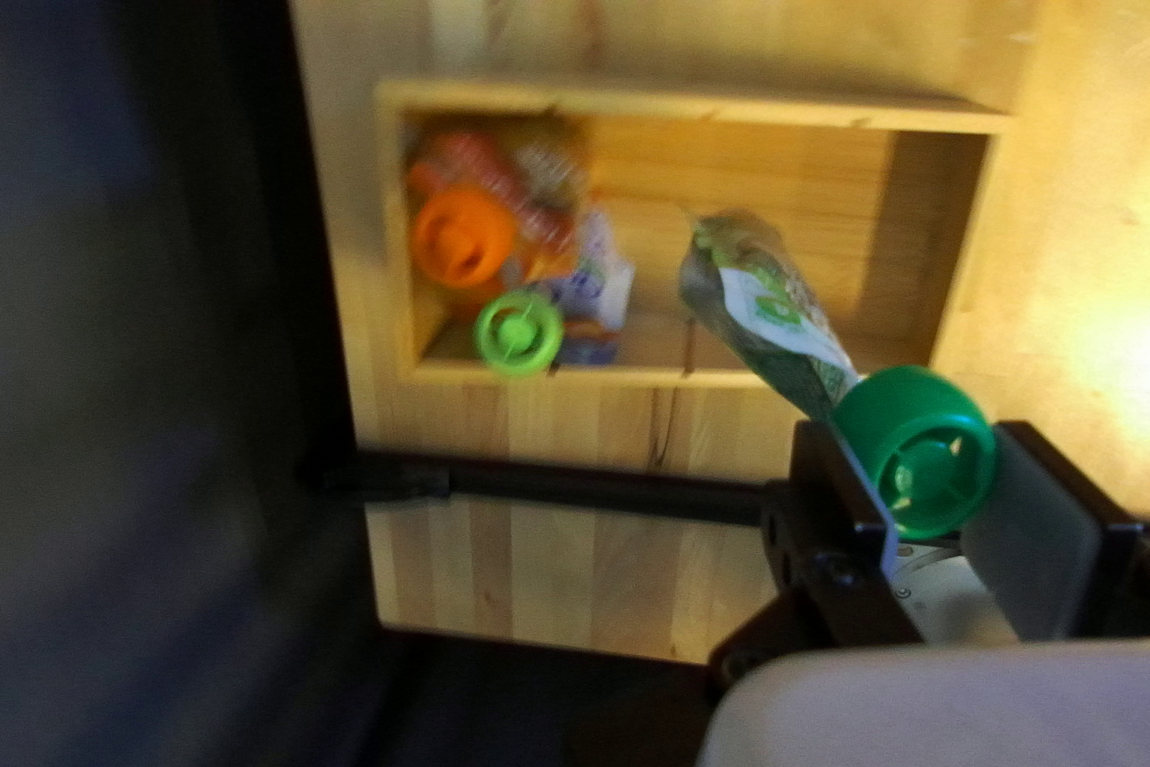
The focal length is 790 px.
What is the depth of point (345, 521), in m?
0.79
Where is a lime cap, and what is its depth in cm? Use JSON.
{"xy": [520, 333], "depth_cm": 28.9}
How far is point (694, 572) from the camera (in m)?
0.52
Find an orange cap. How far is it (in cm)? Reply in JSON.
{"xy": [465, 236], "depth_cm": 26.4}
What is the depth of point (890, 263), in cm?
40.3
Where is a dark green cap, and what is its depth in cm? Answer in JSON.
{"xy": [919, 448], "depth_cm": 15.0}
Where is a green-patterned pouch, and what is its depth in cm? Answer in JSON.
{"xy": [774, 306], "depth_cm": 19.2}
